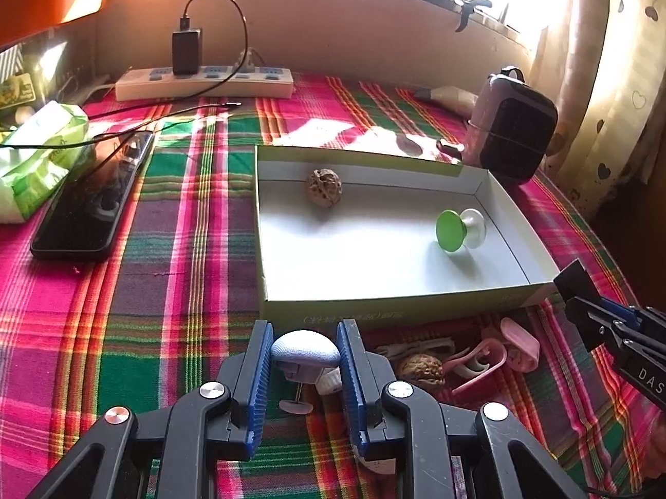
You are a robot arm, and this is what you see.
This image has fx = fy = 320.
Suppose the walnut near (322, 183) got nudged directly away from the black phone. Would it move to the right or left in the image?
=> Right.
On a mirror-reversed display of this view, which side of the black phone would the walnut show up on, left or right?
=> Left.
